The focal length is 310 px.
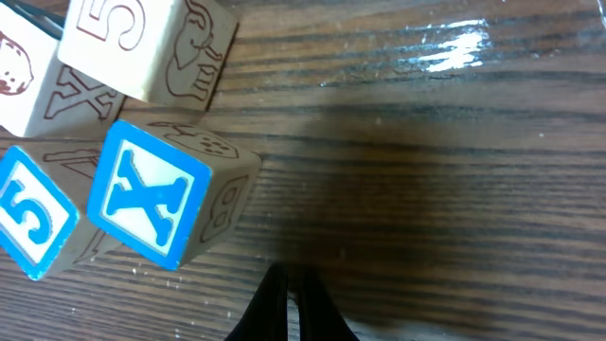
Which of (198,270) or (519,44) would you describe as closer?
(519,44)

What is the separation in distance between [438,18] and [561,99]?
0.037 meters

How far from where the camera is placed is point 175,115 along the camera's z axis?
106 mm

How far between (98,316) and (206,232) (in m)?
0.085

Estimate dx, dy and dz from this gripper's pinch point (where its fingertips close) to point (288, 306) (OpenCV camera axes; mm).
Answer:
(-4, 11, 8)

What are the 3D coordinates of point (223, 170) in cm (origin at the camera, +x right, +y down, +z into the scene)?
(-1.9, 0.0, 7.5)

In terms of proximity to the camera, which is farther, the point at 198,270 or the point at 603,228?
the point at 198,270

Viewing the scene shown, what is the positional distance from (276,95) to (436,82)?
0.046 m

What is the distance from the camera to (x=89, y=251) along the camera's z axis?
0.329ft

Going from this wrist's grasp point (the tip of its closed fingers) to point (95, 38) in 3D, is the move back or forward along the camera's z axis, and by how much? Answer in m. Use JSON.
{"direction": "back", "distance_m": 0.020}

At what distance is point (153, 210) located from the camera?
2.98 inches

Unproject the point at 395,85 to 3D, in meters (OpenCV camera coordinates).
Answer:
(0.027, -0.024, 0.087)

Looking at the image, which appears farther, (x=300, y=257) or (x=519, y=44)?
(x=300, y=257)

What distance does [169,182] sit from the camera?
74 millimetres

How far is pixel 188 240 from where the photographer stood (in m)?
0.074

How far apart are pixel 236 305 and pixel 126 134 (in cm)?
6.9

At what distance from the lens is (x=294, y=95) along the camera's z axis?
9.5cm

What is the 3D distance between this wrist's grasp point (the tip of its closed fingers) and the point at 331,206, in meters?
0.025

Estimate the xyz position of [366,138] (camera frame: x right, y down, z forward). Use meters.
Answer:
(0.020, -0.009, 0.090)

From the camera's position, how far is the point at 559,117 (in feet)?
0.255

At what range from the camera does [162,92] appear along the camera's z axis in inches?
3.10

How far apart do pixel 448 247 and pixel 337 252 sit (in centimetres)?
3.2

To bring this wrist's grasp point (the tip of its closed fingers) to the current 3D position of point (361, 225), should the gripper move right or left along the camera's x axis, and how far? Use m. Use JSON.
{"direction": "right", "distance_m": 0.019}

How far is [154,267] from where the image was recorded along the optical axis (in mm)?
116

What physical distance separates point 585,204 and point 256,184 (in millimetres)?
91
